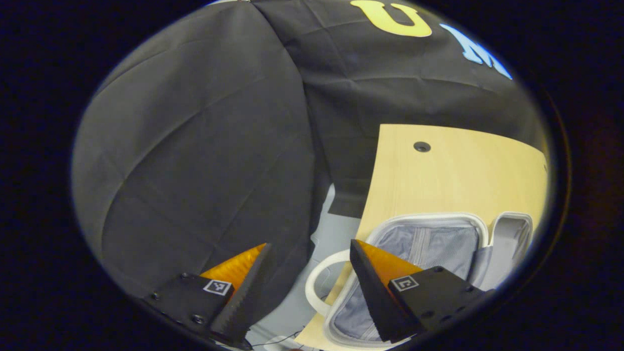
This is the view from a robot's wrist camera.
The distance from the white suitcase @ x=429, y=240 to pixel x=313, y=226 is 103.3 cm.
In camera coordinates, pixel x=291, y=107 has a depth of 85.5 cm.
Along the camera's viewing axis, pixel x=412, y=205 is 31.4 cm out.
